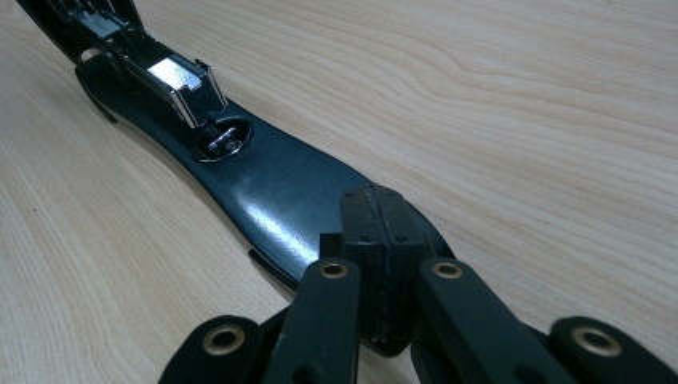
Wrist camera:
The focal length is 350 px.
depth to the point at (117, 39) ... 16.7 cm
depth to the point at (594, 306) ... 10.7 cm
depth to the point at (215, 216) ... 14.7 cm
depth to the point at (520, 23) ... 20.2 cm
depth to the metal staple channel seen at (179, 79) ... 13.2 cm
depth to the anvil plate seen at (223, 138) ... 14.9 cm
